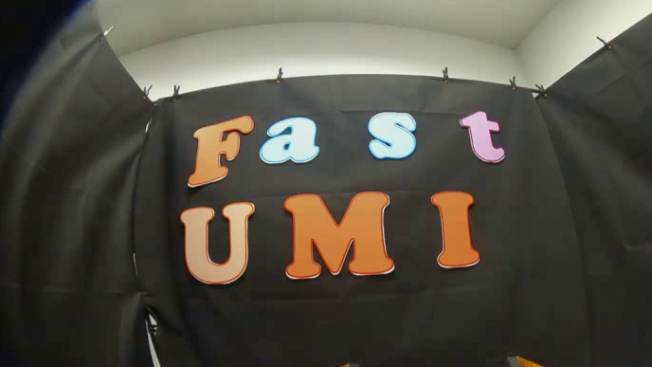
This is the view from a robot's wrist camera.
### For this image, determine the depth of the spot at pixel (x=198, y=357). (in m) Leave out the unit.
1.114

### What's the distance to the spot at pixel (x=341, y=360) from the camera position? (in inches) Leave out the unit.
37.6

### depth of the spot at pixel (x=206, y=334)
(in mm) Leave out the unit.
1111

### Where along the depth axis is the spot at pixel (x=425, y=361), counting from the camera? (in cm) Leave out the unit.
89.9

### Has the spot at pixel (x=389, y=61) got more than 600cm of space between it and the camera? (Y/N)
N

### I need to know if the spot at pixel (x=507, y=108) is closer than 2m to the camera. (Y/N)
Y

